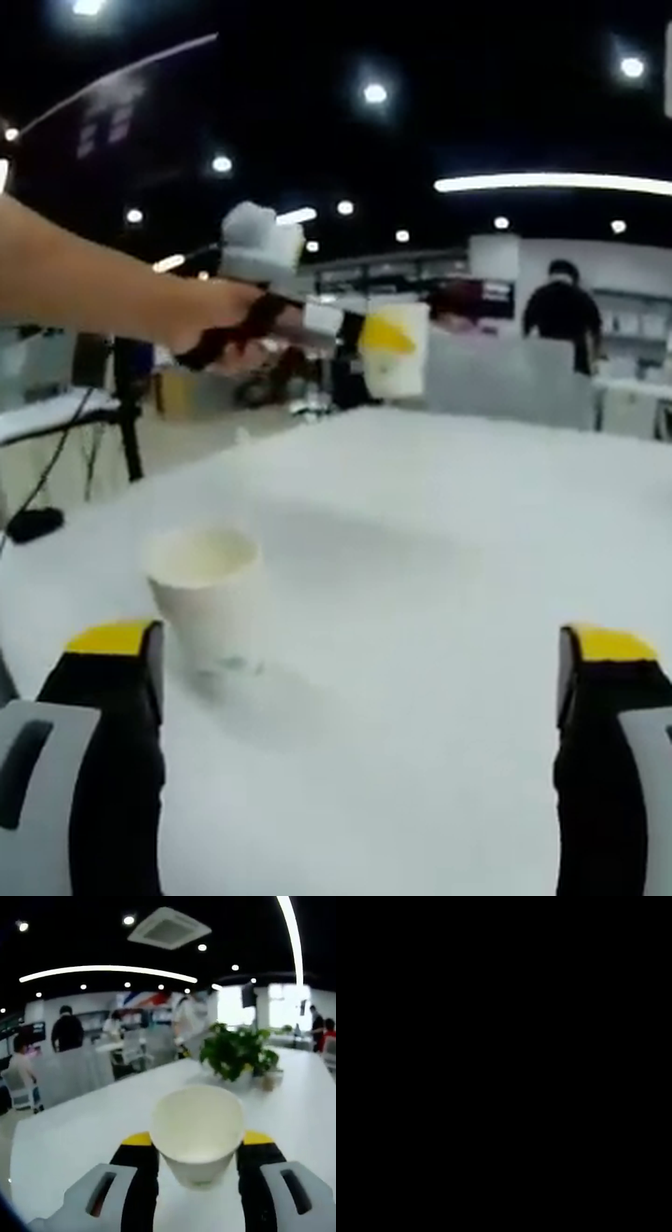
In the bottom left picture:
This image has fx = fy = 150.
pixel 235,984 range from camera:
4.58 metres.
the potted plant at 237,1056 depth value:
0.53 metres.
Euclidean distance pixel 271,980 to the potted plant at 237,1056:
5.36 metres.
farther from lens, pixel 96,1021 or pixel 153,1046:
Pixel 96,1021.
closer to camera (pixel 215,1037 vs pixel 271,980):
Pixel 215,1037.
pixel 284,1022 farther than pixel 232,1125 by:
3.64 metres.
